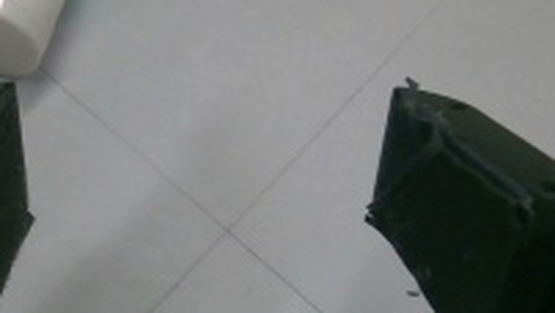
Say whether pixel (344, 56) is located less than 10 inches from the camera that shot this.
Yep
Next, the distance between pixel (78, 146) and pixel (256, 251).
2.1 inches
What distance separates pixel (528, 100) from the camera?
7.8 inches
Would pixel (509, 306) be farther from the viewpoint than pixel (361, 196)?
Nope
Judging from the image, how far is pixel (344, 56) from pixel (416, 196)?
3.7 inches
Looking at this photo, what's the depth of pixel (256, 251)?
5.9 inches
